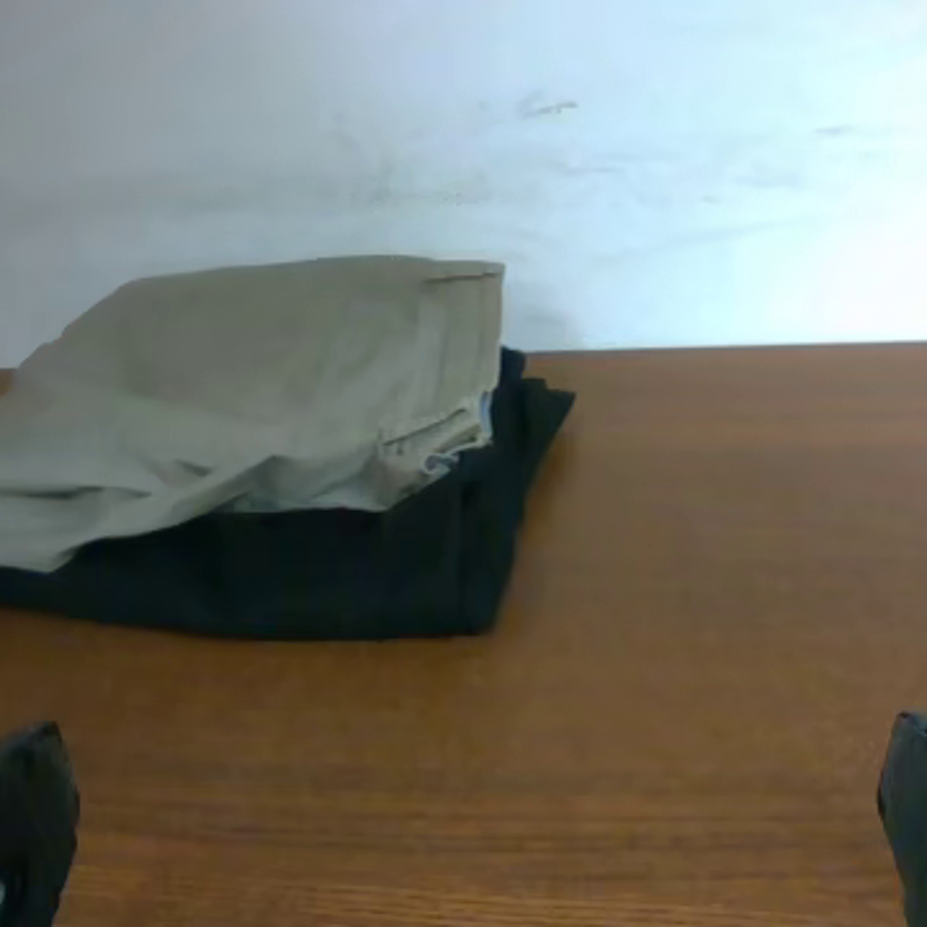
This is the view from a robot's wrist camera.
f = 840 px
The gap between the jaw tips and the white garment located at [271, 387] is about 400 mm.
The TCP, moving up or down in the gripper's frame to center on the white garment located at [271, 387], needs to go 94 mm down.
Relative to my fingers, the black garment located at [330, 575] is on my left.
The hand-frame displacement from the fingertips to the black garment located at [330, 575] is 68 mm left, 135 mm down and 244 mm forward.
